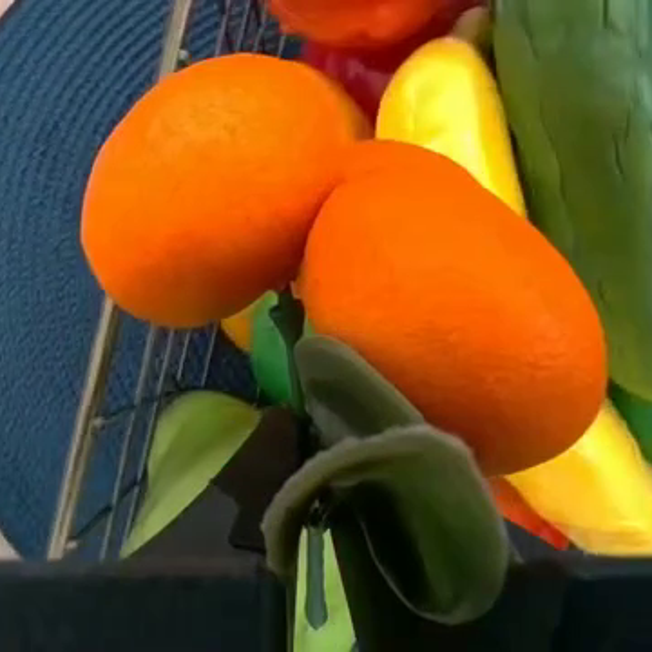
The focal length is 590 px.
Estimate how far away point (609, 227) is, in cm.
13.5
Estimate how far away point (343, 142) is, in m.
0.12
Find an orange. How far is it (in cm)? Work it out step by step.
Pixel: (441, 299)
Opposite edges: (328, 197), (593, 419)
Size in pixels = sqrt((593 - 328)**2 + (419 - 197)**2) = 346 px
Physical size ~ 6.0 cm
Depth = focal length * physical size / size in pixels = 590 * 6.0 / 346 = 10.2 cm
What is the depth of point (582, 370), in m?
0.09
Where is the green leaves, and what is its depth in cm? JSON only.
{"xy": [375, 488], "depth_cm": 7.0}
